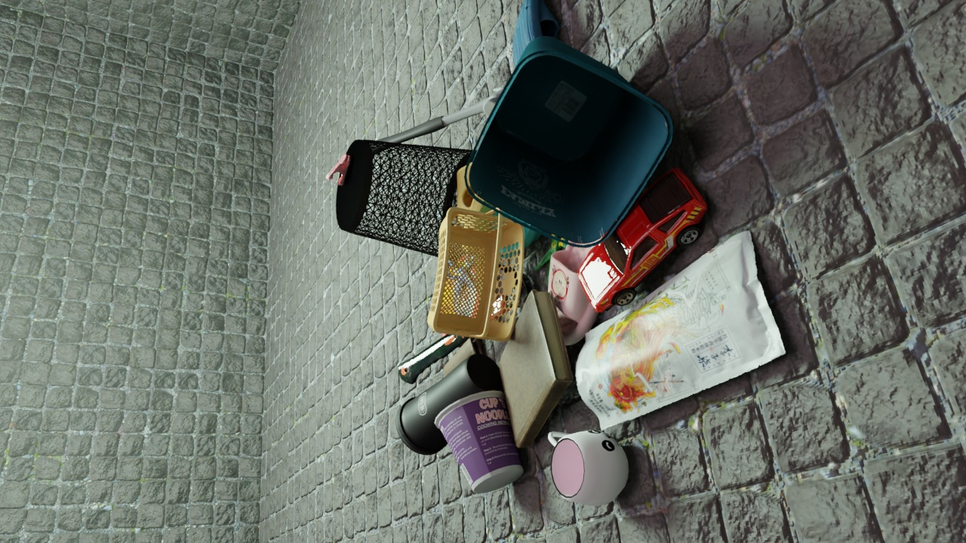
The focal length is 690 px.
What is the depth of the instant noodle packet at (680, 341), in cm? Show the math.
Edges: (574, 374), (764, 294)
True span across the view ~ 23.4 cm
Apparent span = sqrt((764 - 574)**2 + (374 - 294)**2) = 206 px
Distance = focal length * true span / apparent span = 690 * 23.4 / 206 = 78.4 cm
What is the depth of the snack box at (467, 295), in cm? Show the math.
Edges: (470, 243), (456, 335)
True span across the view ~ 16.8 cm
Apparent span = sqrt((470 - 456)**2 + (335 - 243)**2) = 93 px
Distance = focal length * true span / apparent span = 690 * 16.8 / 93 = 124.6 cm
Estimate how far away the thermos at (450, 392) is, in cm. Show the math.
Edges: (404, 444), (492, 359)
True span across the view ~ 20.6 cm
Apparent span = sqrt((492 - 404)**2 + (444 - 359)**2) = 122 px
Distance = focal length * true span / apparent span = 690 * 20.6 / 122 = 116.5 cm
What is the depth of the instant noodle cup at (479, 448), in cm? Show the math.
Edges: (464, 397), (500, 488)
True span across the view ~ 15.2 cm
Apparent span = sqrt((500 - 464)**2 + (488 - 397)**2) = 98 px
Distance = focal length * true span / apparent span = 690 * 15.2 / 98 = 107.0 cm
